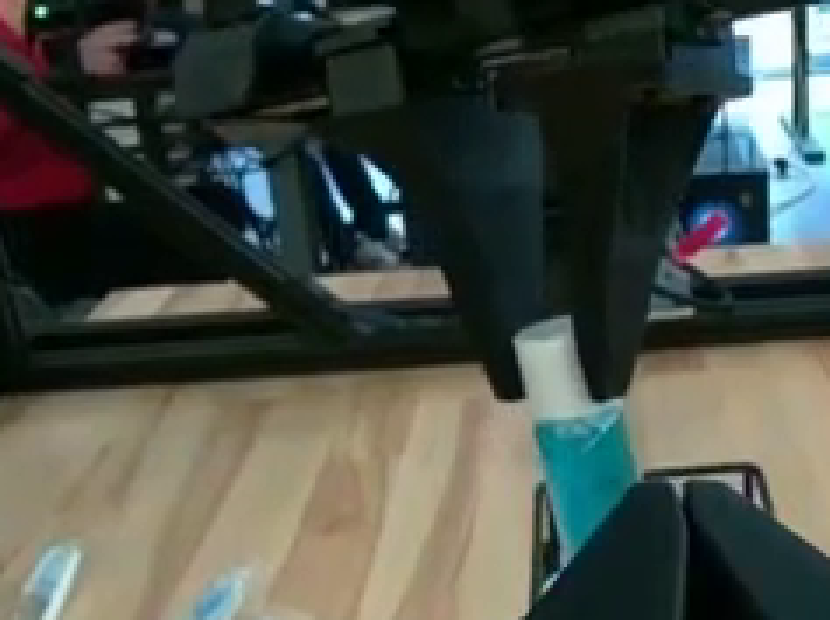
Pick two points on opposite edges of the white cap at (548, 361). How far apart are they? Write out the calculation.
True span ≈ 2.3 cm
Edges: (539, 324), (564, 419)
Apparent span = √((564 − 539)² + (419 − 324)²) = 98 px
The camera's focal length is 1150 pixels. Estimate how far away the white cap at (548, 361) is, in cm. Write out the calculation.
Distance = focal length × true span ÷ apparent span = 1150 × 2.3 ÷ 98 = 27.0 cm
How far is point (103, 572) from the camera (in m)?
0.527
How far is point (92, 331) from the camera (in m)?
0.755
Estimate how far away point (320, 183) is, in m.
1.796
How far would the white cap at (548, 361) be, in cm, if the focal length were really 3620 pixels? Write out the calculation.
Distance = focal length × true span ÷ apparent span = 3620 × 2.3 ÷ 98 = 85.0 cm
